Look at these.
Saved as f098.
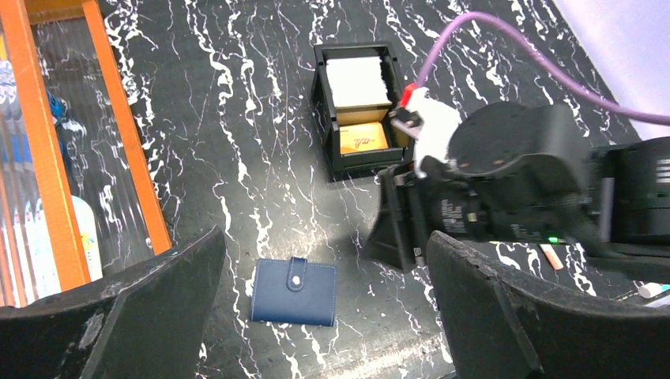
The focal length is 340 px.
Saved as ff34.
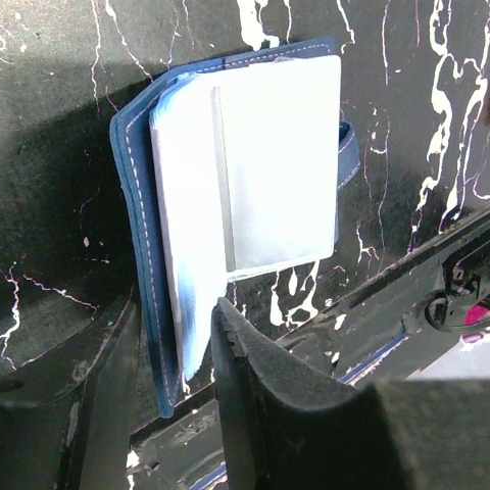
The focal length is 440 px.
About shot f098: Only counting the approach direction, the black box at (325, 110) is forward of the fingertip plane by 325 mm.
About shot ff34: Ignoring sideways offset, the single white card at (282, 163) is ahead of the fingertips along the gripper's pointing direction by 69 mm.
